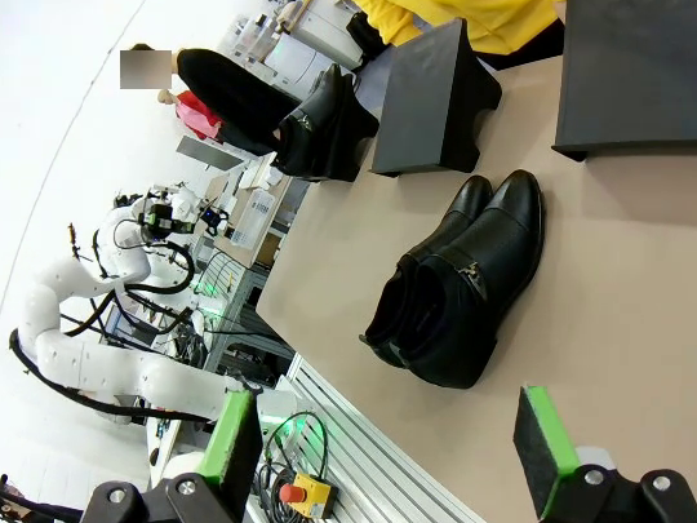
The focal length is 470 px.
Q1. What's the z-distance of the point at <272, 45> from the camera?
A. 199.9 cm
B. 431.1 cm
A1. B. 431.1 cm

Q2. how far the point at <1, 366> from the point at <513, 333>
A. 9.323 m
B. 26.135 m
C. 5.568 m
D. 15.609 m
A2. C. 5.568 m

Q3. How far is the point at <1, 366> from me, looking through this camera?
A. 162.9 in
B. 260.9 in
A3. A. 162.9 in

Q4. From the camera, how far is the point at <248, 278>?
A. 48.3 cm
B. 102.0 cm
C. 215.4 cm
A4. C. 215.4 cm

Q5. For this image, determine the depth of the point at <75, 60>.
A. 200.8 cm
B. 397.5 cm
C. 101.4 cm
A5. B. 397.5 cm

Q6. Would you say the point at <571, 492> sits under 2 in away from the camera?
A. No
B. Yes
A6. A. No

